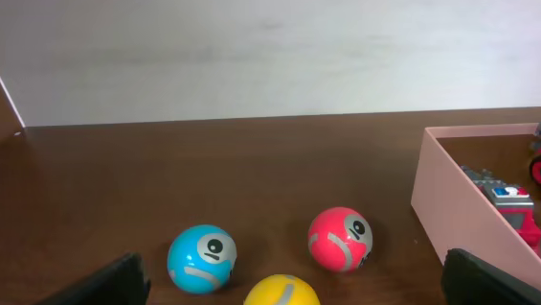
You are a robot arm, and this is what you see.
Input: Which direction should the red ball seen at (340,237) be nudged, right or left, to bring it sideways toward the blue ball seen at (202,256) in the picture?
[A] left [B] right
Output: A
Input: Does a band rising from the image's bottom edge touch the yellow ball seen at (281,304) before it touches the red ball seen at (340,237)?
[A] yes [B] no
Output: A
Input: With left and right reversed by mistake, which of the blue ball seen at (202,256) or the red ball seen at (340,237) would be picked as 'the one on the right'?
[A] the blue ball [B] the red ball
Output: A
